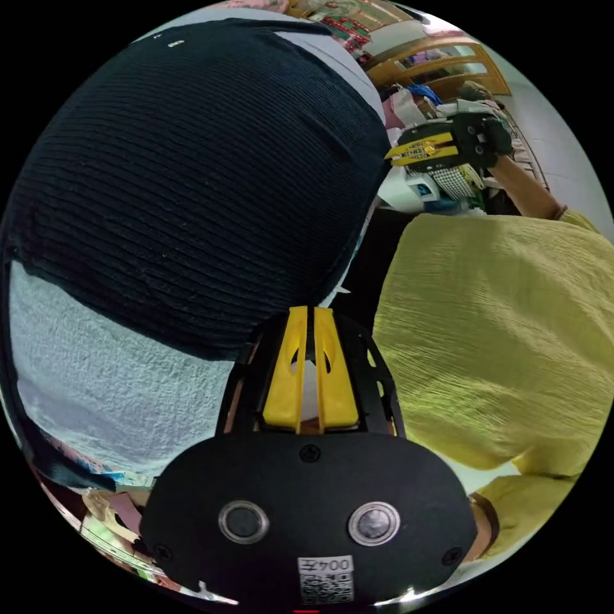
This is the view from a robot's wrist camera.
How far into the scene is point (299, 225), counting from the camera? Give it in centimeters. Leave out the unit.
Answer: 19.3
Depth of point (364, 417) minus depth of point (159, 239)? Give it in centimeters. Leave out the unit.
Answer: -6.0
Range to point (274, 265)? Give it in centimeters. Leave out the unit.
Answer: 18.7
